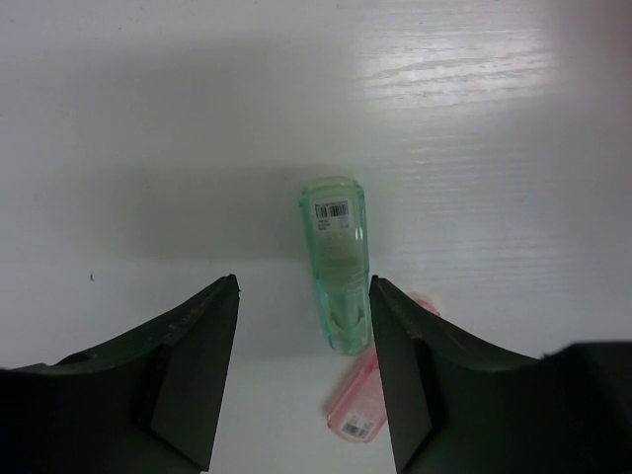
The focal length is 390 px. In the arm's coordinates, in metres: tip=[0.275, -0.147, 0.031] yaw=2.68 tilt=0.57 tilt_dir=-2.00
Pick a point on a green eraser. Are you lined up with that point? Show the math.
Green eraser: pixel (336, 262)
Where the gripper would land: (305, 260)
Gap right in the image ≈ 0.013 m
Gap up in the image ≈ 0.003 m
Image right, in the arm's axes = (cos(yaw), sin(yaw)) = (cos(2.68), sin(2.68)) = (-0.895, 0.445)
Image up, in the arm's axes = (-sin(yaw), cos(yaw)) = (-0.445, -0.895)
Move = gap right · image right + gap up · image up = 0.013 · (-0.895, 0.445) + 0.003 · (-0.445, -0.895) = (-0.013, 0.003) m
Target = tip + move = (0.275, -0.147) + (-0.013, 0.003) = (0.262, -0.144) m
Length of the move = √((-0.013)² + 0.003²) = 0.013 m
Lined up (within 0.02 m)? 0.013 < 0.02, so yes
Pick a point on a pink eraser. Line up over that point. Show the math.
Pink eraser: pixel (367, 400)
Where the gripper would land: (305, 260)
Gap right in the image ≈ 0.030 m
Gap up in the image ≈ -0.072 m
Image right, in the arm's axes = (cos(yaw), sin(yaw)) = (cos(2.68), sin(2.68)) = (-0.895, 0.445)
Image up, in the arm's axes = (-sin(yaw), cos(yaw)) = (-0.445, -0.895)
Move = gap right · image right + gap up · image up = 0.030 · (-0.895, 0.445) + (-0.072) · (-0.445, -0.895) = (0.005, 0.078) m
Target = tip + move = (0.275, -0.147) + (0.005, 0.078) = (0.280, -0.069) m
Length of the move = √(0.005² + 0.078²) = 0.078 m
Lined up already (within 0.02 m)? 0.078 ≥ 0.02, so no
